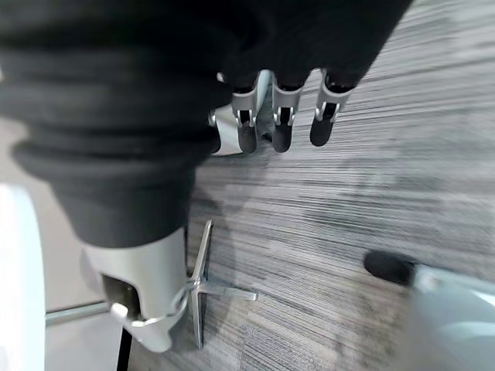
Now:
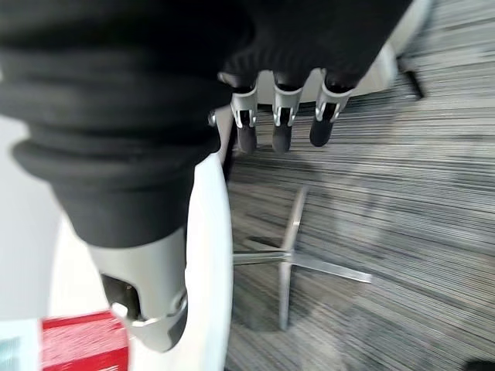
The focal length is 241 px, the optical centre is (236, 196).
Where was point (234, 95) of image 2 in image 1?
on the gripper
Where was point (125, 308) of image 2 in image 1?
on the gripper
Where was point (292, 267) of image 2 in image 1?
[205, 290]
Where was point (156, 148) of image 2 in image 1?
on the gripper
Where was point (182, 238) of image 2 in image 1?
on the gripper
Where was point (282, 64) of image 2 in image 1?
on the gripper
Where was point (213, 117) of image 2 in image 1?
on the gripper
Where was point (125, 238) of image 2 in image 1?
on the gripper
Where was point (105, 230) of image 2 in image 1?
on the gripper
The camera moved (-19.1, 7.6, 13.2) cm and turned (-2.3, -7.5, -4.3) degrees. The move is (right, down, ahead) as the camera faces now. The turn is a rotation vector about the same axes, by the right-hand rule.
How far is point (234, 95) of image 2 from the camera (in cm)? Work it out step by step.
Match in image 1: it moves with the camera, so can't triangulate
Depth ≈ 14.0 cm
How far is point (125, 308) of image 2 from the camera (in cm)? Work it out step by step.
Match in image 1: it moves with the camera, so can't triangulate
Depth ≈ 8.6 cm
